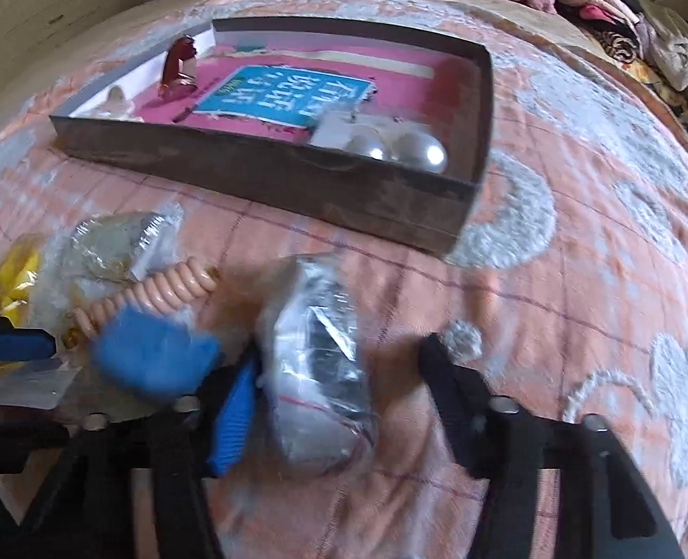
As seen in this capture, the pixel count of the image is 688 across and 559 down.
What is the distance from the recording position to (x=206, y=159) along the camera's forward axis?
0.457 feet

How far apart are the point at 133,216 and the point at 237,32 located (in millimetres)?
289

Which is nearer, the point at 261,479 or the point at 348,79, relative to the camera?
the point at 261,479

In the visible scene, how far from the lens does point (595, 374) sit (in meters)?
0.103

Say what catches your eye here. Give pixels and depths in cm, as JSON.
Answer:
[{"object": "crinkled silver bag", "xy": [321, 367], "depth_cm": 9.3}, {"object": "dark tray", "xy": [262, 174], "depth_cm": 13.5}]

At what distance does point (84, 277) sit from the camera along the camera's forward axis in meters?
0.119

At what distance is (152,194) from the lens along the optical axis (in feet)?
0.512

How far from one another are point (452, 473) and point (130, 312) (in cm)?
12.4

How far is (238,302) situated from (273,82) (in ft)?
0.605

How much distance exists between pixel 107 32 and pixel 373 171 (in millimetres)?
1049

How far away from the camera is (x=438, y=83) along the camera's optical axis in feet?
0.775

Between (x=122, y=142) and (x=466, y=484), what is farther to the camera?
(x=122, y=142)

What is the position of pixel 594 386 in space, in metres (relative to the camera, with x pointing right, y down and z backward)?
(0.101, 0.046, -0.100)

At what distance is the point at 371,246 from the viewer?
141 millimetres

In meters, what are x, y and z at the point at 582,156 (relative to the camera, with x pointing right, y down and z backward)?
(0.177, -0.088, -0.184)

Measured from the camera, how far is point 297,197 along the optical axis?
0.140 metres

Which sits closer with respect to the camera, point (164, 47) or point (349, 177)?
point (349, 177)

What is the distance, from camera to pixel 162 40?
0.352 metres
